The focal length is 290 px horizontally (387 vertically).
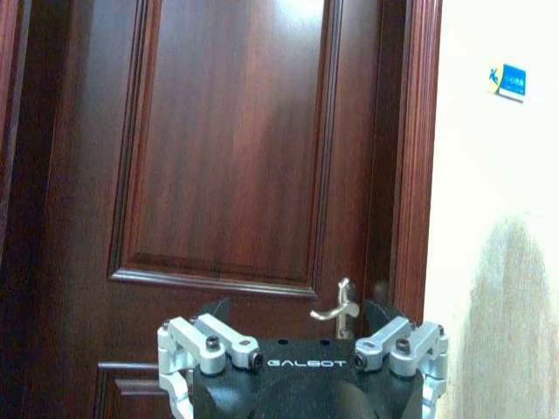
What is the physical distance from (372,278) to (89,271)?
0.596 m

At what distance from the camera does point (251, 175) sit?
0.635 metres

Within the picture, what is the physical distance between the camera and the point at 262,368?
12.5 cm

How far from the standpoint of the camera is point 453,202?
2.115 feet

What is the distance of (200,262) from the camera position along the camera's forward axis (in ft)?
1.975

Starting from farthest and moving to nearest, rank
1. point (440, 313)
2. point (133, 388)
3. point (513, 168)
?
point (513, 168), point (440, 313), point (133, 388)

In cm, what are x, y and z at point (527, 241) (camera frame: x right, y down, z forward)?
(60.6, 5.3, 69.6)

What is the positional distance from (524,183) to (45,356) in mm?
1089

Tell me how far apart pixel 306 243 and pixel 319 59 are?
33.4cm

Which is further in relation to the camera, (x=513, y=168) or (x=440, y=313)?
(x=513, y=168)

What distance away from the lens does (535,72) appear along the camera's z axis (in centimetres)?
71.9

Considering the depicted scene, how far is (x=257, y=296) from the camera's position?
62.6cm

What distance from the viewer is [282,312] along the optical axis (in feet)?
2.096

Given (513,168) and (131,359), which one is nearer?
(131,359)

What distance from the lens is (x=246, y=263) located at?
0.625 meters

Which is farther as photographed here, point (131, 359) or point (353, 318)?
point (353, 318)

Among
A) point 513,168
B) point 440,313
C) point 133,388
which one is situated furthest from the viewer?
point 513,168

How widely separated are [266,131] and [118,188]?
323 mm

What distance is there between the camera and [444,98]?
2.124 ft

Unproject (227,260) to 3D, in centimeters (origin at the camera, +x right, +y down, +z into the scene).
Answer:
(-12.1, 7.8, 61.5)

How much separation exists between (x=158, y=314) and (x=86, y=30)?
45.1 cm

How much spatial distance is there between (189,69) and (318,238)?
404 mm

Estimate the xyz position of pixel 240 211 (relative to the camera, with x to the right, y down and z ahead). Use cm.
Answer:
(-9.4, -0.2, 62.6)
